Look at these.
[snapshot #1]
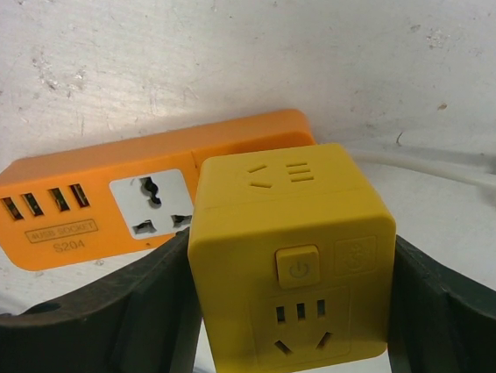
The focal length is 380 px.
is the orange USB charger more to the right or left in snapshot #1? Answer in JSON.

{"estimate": "left"}

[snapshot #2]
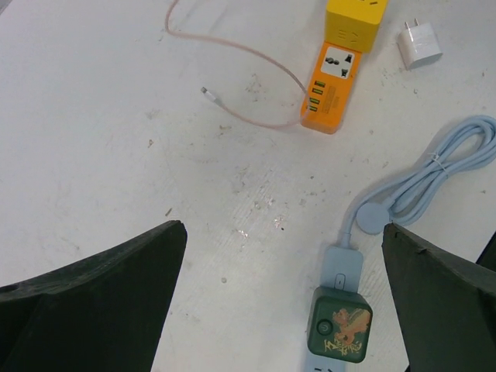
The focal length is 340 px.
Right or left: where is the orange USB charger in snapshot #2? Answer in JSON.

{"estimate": "right"}

